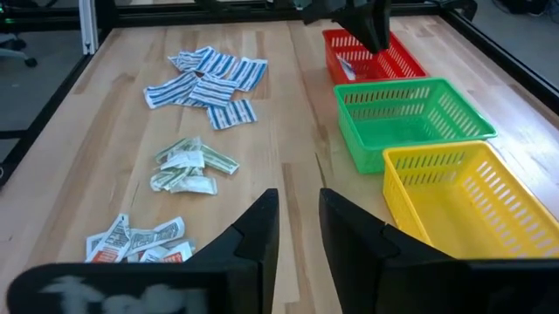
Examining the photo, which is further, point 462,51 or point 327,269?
point 462,51

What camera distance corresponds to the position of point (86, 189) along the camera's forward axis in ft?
1.04

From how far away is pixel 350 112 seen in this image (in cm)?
38.0

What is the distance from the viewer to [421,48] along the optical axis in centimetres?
54.0

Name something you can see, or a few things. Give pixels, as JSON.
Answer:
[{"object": "white packet", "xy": [345, 63]}]

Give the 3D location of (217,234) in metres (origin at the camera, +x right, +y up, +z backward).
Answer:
(-0.061, -0.079, -0.281)

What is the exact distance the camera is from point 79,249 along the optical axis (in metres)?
0.27

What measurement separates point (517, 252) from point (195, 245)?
0.973ft

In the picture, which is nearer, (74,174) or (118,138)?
(74,174)

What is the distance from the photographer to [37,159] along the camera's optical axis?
13.60 inches

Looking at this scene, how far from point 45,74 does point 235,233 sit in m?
2.64

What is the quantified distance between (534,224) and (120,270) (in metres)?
0.32

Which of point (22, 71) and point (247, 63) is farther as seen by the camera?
point (22, 71)

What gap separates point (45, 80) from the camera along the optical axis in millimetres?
1974

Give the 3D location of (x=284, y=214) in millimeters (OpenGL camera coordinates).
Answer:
(6, -63, -297)

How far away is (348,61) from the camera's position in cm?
49.3

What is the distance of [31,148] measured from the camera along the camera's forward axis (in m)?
0.36

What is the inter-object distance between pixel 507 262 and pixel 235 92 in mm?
431
